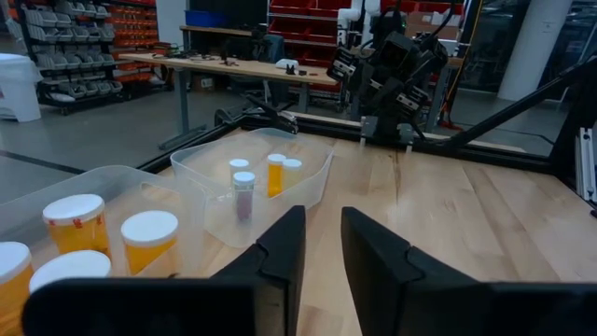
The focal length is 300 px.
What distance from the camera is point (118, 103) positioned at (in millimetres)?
3827

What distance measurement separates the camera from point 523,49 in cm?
391.9

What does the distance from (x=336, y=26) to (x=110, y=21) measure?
2695mm

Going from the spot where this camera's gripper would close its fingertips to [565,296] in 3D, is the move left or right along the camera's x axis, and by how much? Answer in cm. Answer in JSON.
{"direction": "right", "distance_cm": 2.1}

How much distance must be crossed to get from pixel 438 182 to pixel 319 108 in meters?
3.006

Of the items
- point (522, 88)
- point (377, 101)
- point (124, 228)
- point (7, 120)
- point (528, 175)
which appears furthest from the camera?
point (522, 88)

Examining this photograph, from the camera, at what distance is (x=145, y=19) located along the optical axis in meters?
3.929

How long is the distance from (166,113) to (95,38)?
115.3 centimetres

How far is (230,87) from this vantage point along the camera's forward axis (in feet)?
13.686

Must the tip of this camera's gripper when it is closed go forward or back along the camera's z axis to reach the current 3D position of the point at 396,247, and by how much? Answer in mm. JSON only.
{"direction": "back", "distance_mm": 36}

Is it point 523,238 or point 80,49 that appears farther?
point 80,49

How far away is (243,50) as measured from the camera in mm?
2998

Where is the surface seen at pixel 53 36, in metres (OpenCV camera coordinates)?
(-2.564, -1.390, 3.098)

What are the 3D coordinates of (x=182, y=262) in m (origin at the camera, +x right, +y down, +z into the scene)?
(-0.117, 0.091, 0.297)

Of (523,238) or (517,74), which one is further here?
(517,74)

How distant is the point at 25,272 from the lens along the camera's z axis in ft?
0.710

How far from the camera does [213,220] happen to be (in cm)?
39.0

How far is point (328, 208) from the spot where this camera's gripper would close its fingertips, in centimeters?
33.6

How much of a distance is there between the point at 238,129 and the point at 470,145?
55.6 cm

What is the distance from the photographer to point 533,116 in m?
4.094

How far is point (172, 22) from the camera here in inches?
154.14

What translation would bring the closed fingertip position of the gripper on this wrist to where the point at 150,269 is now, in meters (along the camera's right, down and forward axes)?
(-0.133, 0.062, 0.137)

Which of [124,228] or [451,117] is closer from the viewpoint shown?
[124,228]

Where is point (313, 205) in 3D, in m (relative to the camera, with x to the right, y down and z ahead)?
(0.019, 0.051, 0.446)

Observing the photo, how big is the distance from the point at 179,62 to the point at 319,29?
1.891 m

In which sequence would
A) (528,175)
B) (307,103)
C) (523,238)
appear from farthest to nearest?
1. (307,103)
2. (528,175)
3. (523,238)

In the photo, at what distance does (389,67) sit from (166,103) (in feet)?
13.132
